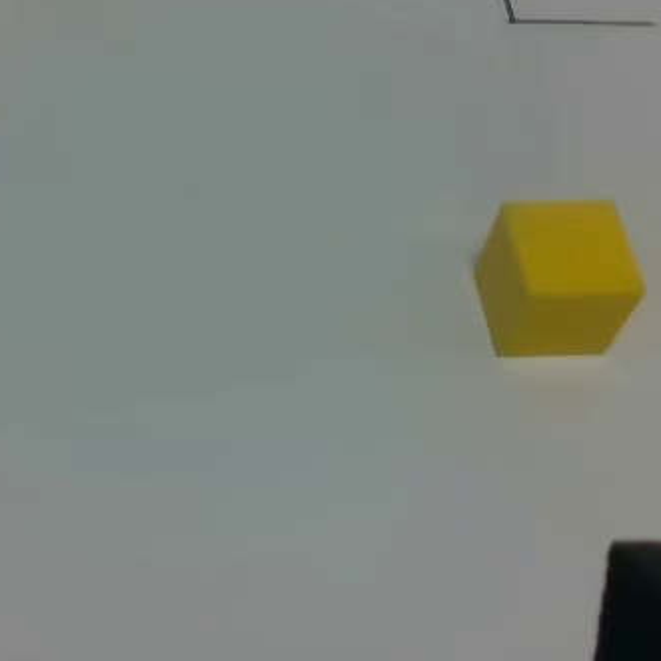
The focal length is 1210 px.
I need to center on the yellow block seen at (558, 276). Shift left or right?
Right!
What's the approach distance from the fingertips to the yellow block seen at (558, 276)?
The yellow block seen at (558, 276) is 0.226 m ahead.
